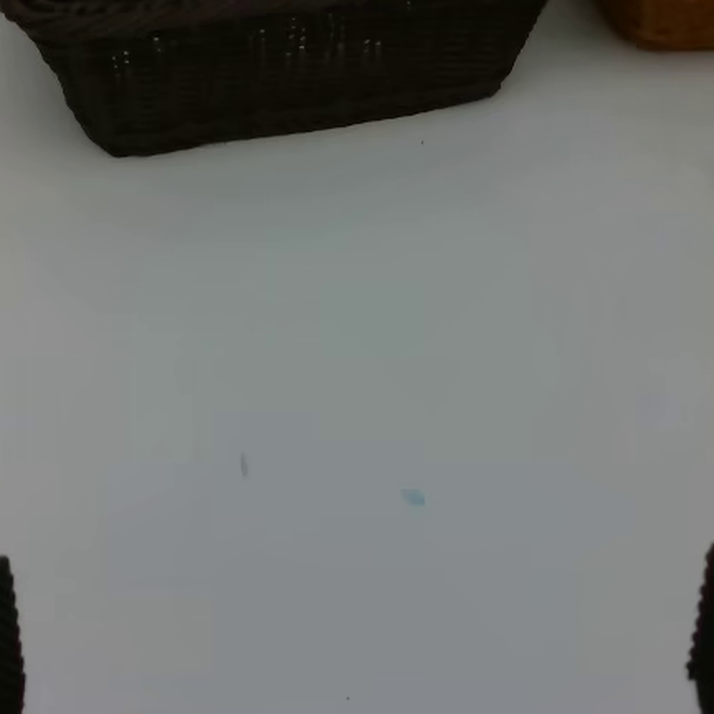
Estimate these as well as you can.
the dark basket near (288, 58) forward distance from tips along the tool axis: 16.2 inches
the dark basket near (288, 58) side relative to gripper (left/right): left
